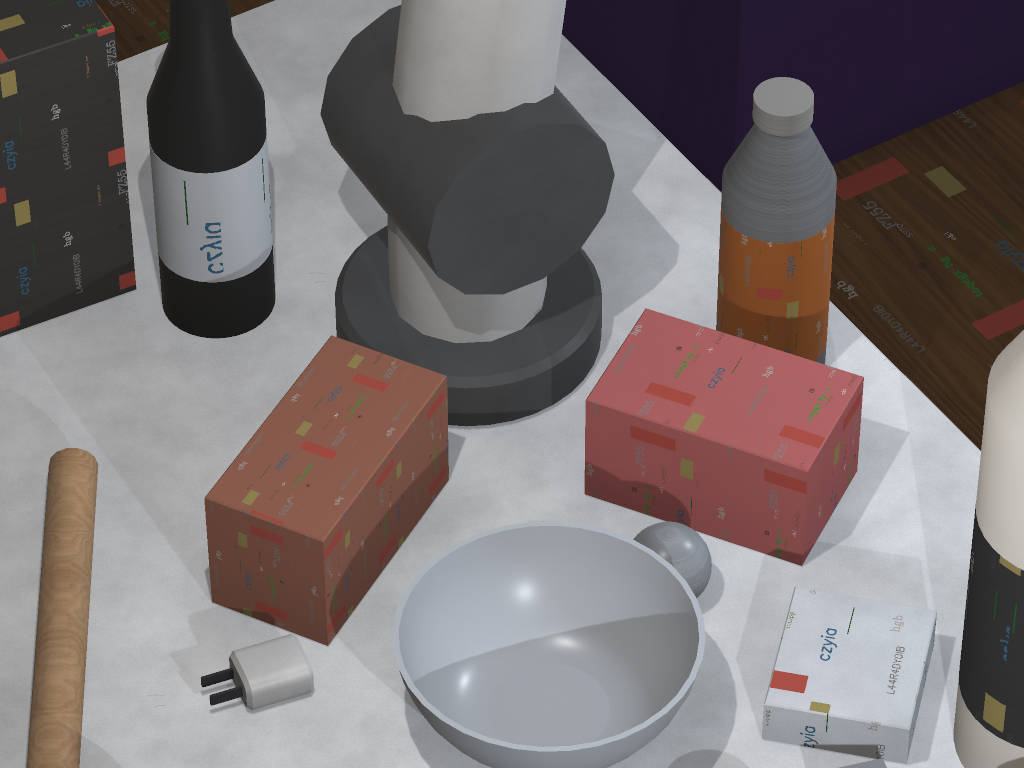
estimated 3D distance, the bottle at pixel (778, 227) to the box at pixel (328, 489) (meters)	0.27
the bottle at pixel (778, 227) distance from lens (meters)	2.22
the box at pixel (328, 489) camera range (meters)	2.15
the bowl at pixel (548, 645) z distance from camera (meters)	2.17
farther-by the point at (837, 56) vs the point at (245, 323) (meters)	1.18
